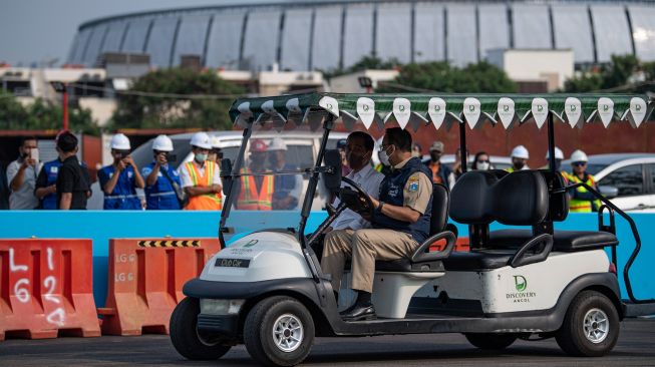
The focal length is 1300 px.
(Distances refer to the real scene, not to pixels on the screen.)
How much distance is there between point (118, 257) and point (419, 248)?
4.28 metres

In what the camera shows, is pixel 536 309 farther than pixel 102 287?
No

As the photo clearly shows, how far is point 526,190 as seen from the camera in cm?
1052

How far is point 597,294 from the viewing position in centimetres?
1063

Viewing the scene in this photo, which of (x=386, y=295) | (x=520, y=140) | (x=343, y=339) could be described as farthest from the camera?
(x=520, y=140)

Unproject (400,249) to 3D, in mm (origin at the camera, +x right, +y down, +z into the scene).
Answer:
(551, 494, 9812)

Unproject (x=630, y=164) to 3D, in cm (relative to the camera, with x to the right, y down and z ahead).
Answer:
(462, -28, 1989)

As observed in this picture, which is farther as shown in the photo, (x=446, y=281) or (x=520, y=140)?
(x=520, y=140)

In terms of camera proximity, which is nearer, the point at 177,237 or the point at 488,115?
the point at 488,115

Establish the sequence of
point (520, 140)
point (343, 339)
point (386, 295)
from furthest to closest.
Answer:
point (520, 140)
point (343, 339)
point (386, 295)

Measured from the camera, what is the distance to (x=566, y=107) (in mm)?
10508

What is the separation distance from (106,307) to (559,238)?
4.86 m

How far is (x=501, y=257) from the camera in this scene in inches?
404

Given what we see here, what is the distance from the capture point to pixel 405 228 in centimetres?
991

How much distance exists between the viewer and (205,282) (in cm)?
973

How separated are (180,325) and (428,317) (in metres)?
1.92

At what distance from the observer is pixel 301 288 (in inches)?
368

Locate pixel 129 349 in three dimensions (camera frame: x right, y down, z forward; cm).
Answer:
(-171, 144, 1129)

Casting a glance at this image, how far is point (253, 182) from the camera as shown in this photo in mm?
10250

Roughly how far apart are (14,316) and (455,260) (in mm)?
4629

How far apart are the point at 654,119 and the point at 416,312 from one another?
8.62 feet

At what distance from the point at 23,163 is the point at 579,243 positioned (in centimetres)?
876

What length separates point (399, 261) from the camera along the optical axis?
32.4ft
